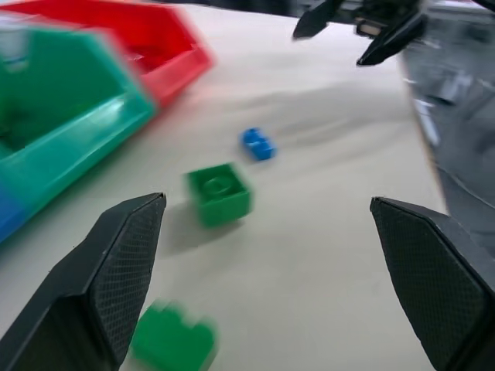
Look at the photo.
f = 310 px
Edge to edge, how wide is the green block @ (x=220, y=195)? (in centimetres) Around 3.3 centimeters.
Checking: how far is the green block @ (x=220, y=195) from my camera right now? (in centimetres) Around 18.3 centimeters.
